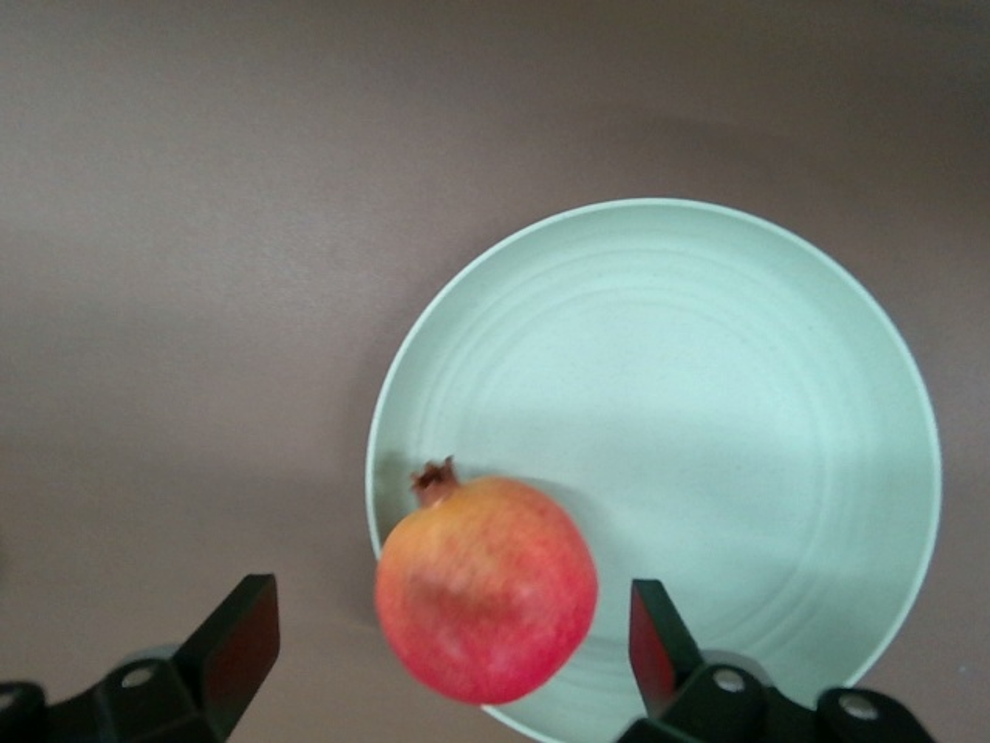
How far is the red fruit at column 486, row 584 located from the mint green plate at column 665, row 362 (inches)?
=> I'd say 4.9in.
